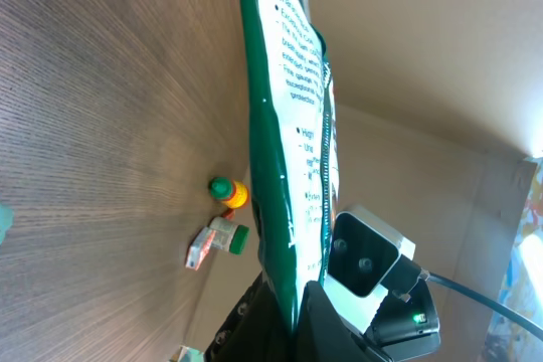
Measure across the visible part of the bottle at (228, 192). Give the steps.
True span ~ 4.7 cm
Opposite edges: (223, 203), (235, 181)
Apparent span = sqrt((235 - 223)**2 + (203 - 181)**2) = 25 px
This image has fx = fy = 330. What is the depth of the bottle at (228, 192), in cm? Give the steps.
Distance = focal length * true span / apparent span = 330 * 4.7 / 25 = 62.0 cm
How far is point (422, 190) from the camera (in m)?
0.90
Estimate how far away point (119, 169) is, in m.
0.29
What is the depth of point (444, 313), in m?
0.88
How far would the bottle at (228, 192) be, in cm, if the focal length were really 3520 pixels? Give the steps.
Distance = focal length * true span / apparent span = 3520 * 4.7 / 25 = 661.8 cm
